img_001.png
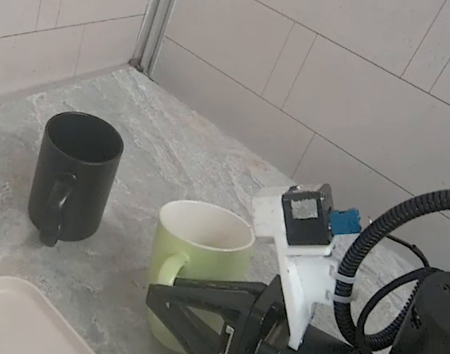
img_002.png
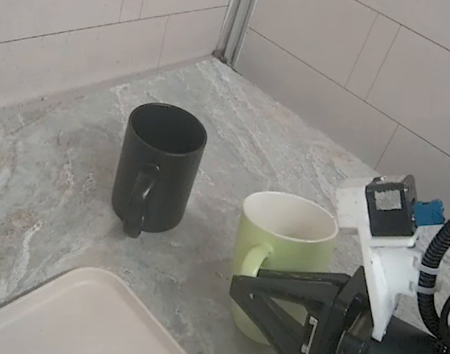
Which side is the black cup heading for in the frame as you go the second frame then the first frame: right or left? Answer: left
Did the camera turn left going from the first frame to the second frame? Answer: yes
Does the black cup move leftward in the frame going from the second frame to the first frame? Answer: yes
